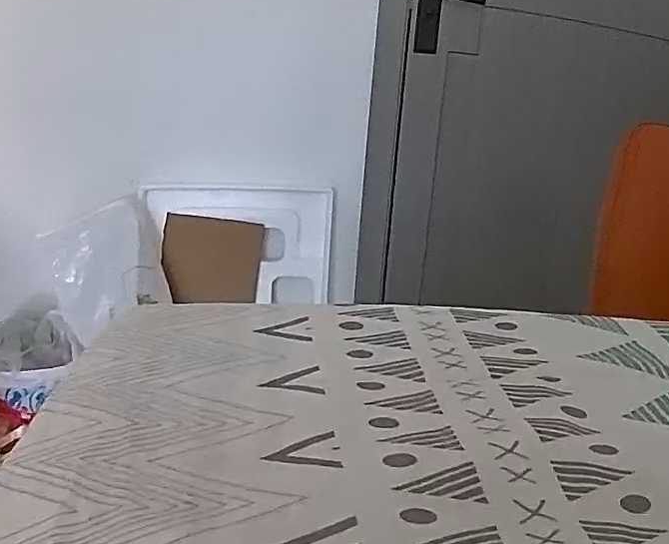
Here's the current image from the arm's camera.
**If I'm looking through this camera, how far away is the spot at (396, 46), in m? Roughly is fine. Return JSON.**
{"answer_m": 1.7}

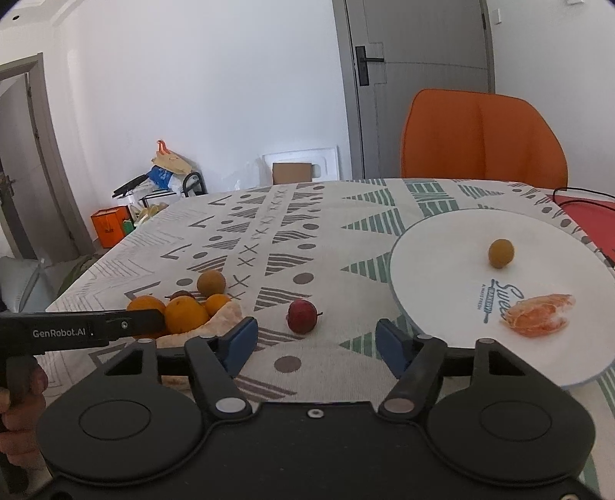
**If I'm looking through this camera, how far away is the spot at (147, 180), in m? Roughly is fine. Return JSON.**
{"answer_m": 1.7}

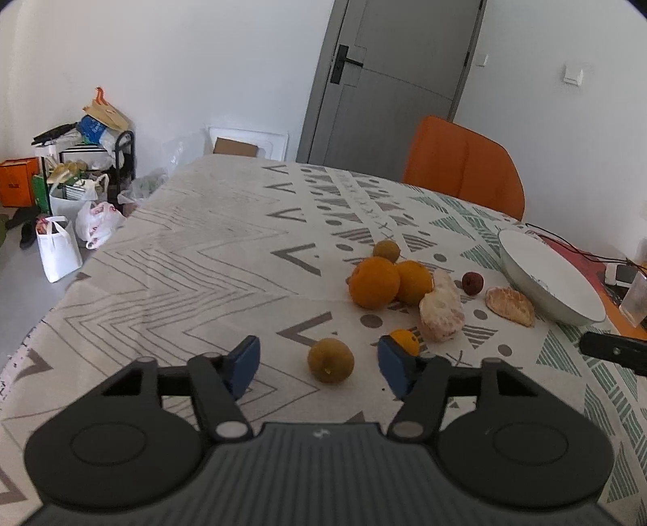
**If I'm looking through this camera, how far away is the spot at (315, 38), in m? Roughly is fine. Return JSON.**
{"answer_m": 1.2}

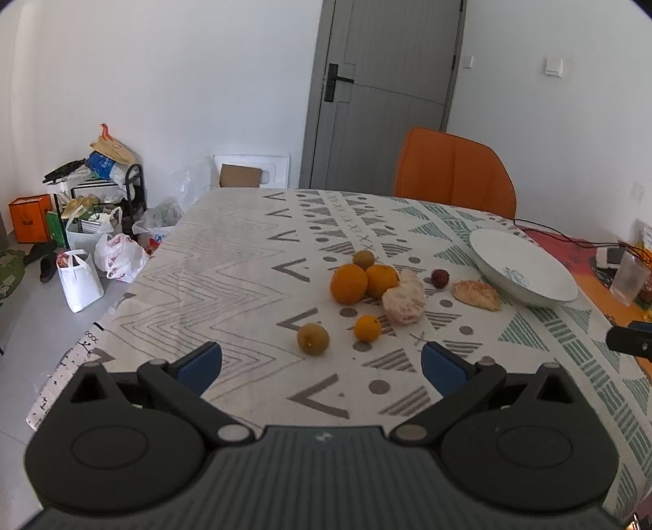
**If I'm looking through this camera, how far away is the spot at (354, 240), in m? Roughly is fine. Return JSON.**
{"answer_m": 0.4}

